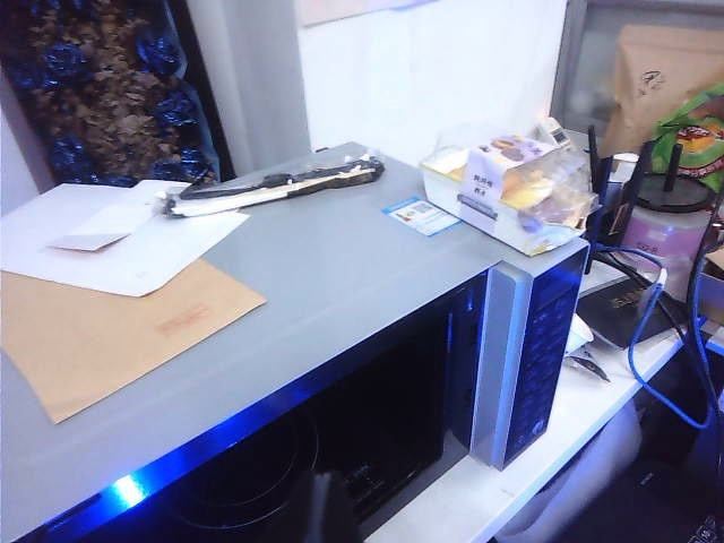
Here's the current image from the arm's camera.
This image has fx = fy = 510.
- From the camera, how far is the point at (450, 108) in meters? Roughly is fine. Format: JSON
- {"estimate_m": 0.89}
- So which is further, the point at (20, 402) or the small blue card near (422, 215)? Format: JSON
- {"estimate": "small blue card near (422, 215)"}
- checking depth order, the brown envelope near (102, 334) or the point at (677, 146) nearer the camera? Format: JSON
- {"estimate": "brown envelope near (102, 334)"}
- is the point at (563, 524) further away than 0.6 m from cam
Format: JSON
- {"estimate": true}
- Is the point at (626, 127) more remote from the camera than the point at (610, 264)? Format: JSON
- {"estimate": true}
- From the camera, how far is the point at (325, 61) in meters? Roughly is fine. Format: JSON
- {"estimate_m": 0.68}
